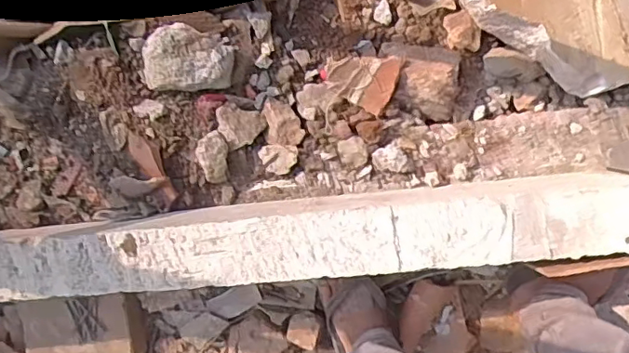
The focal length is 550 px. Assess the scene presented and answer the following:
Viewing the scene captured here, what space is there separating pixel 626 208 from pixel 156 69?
55.1cm

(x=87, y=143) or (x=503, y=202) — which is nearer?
(x=503, y=202)

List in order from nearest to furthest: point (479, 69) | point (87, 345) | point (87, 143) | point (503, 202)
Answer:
point (503, 202), point (87, 143), point (479, 69), point (87, 345)

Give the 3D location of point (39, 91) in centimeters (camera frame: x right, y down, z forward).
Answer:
(-33.7, -10.4, 68.0)

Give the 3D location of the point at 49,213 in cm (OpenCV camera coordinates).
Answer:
(-33.9, 4.7, 71.0)

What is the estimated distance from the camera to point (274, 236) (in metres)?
0.602

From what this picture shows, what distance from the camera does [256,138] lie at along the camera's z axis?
0.766m

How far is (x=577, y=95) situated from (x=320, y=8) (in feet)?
1.201

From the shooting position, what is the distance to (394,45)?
2.424ft

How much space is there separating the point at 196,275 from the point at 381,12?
413mm

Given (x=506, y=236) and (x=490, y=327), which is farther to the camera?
(x=490, y=327)

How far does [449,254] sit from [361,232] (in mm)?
98

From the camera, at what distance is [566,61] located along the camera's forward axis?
68.2 centimetres

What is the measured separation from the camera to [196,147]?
2.372 ft

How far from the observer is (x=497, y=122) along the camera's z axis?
751 mm

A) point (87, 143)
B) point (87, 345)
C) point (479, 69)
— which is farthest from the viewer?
point (87, 345)

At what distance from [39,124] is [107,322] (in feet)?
1.238

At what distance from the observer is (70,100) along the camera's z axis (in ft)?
2.266

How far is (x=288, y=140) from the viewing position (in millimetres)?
738

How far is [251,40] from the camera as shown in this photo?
2.374ft

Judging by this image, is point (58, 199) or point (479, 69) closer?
point (58, 199)

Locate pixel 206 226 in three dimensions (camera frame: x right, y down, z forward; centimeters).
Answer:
(-11.7, 5.4, 59.8)

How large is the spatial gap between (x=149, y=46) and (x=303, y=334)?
1.722 ft
